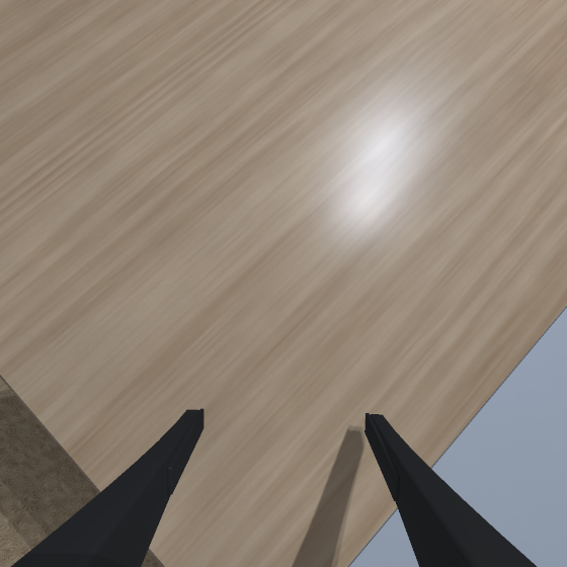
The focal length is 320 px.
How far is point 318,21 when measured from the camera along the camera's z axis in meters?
0.17

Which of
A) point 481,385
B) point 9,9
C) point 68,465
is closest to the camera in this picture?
point 481,385

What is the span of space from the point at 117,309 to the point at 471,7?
0.24m

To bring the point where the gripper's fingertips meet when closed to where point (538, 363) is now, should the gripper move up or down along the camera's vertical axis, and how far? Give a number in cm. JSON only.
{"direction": "up", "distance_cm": 1.8}

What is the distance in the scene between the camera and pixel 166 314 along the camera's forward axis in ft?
0.46

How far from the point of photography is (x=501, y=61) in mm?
173

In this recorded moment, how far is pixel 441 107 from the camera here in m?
0.17

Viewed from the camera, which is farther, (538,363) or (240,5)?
(240,5)

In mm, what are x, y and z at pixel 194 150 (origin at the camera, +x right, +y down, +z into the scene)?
(-43, -64, 155)

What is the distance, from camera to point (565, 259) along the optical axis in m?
0.15

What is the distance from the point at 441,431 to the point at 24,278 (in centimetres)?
19.1

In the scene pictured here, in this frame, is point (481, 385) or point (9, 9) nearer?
point (481, 385)

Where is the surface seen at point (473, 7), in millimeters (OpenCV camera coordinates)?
(106, -153, 179)

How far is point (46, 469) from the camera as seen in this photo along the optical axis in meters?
0.58

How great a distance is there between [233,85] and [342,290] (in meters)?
0.12

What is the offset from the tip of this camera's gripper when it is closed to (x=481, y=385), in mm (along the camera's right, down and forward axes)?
(87, -9, 15)

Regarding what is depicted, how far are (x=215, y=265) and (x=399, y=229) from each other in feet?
0.29

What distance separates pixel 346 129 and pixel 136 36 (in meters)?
0.12

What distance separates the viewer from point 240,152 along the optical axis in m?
0.16

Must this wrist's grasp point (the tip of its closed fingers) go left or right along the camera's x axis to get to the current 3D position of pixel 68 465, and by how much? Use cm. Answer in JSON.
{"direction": "left", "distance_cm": 41.8}

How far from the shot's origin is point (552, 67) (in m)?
0.17

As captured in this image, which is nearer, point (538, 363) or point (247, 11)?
point (538, 363)

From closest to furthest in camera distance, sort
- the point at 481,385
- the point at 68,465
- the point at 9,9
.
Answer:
the point at 481,385
the point at 9,9
the point at 68,465

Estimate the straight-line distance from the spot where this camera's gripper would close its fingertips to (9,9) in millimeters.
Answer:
241

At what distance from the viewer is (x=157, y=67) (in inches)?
6.37

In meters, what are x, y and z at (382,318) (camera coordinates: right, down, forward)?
(0.044, 0.016, 0.144)

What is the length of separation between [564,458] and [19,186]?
26.8cm
